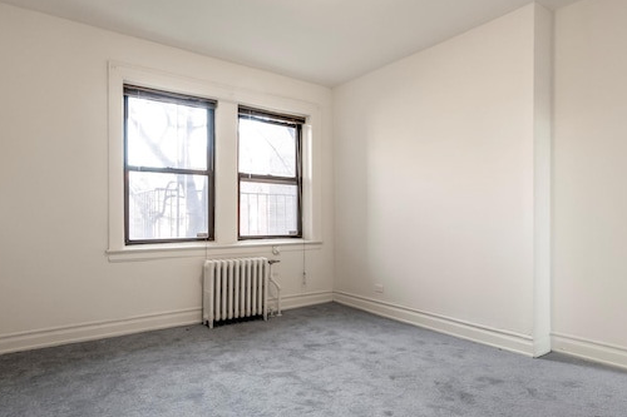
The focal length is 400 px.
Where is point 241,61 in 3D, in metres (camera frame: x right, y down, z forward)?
(-0.76, -1.56, 4.34)

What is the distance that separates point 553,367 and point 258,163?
3487 millimetres

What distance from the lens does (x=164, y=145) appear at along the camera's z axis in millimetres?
4061

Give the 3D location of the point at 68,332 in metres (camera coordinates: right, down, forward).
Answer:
(-2.06, 1.05, 3.41)

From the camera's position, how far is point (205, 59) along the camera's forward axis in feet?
13.8

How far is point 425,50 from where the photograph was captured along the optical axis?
3.92 m

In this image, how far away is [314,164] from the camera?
4.95 meters

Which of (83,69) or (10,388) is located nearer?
(10,388)

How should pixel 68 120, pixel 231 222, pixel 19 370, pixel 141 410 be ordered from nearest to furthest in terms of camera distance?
1. pixel 141 410
2. pixel 19 370
3. pixel 68 120
4. pixel 231 222

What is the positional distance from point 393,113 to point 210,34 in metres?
1.96

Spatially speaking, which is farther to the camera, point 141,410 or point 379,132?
point 379,132

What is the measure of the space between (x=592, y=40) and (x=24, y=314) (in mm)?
4895

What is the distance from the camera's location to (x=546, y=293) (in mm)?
3054

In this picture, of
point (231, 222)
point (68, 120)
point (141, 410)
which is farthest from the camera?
point (231, 222)

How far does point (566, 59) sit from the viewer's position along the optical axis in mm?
3071

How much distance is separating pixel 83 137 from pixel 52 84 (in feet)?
1.52

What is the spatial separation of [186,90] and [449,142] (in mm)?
2629

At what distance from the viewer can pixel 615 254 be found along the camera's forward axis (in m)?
2.74

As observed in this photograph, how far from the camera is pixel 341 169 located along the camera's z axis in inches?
196

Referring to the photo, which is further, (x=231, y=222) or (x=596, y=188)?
(x=231, y=222)

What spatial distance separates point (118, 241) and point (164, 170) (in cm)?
82

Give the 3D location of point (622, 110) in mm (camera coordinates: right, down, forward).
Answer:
(2196, -693, 2735)

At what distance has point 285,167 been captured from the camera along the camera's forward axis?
4.92 m
